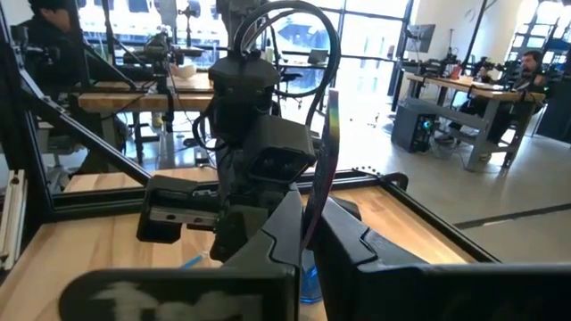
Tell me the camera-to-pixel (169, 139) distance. 2.78 m.
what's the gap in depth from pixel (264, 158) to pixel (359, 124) by 4.03 m
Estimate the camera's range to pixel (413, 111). Somewhere near 3.29 m.
